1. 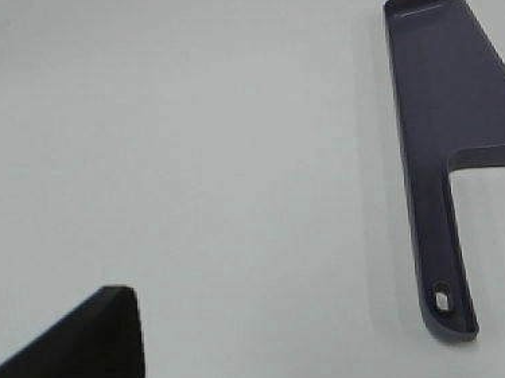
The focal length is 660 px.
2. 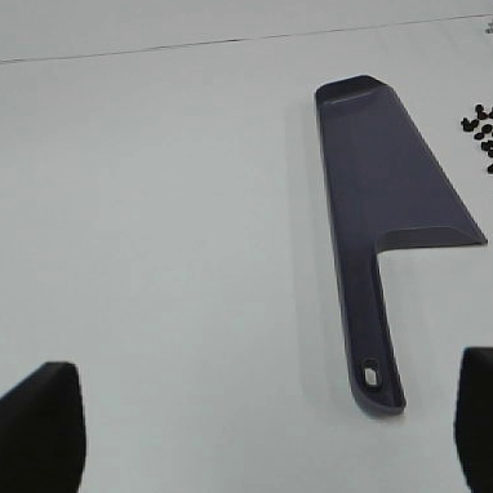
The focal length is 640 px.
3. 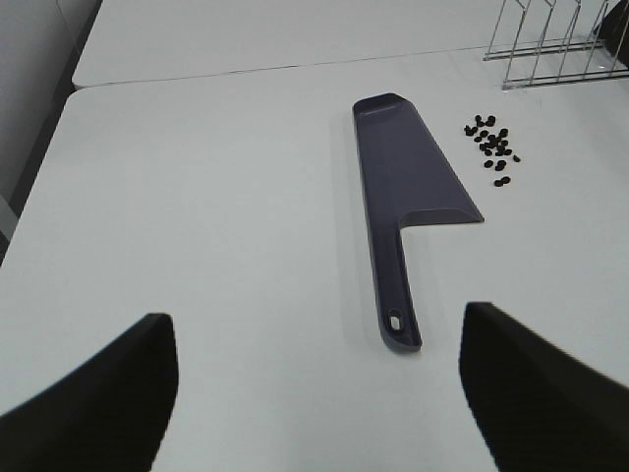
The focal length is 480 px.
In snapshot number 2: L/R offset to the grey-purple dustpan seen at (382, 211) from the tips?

9.5 cm to the right.

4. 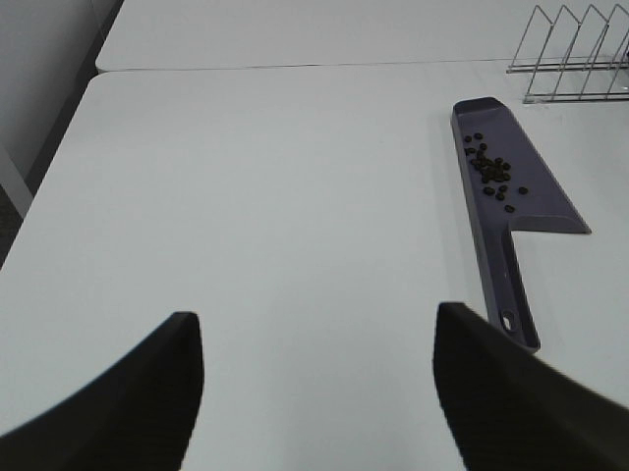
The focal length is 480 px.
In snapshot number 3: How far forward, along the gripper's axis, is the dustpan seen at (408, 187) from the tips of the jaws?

35.7 cm or so.

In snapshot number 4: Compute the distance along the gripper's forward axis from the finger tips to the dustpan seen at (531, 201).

33.8 cm from the fingertips.

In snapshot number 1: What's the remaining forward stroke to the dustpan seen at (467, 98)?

Approx. 37.1 cm.

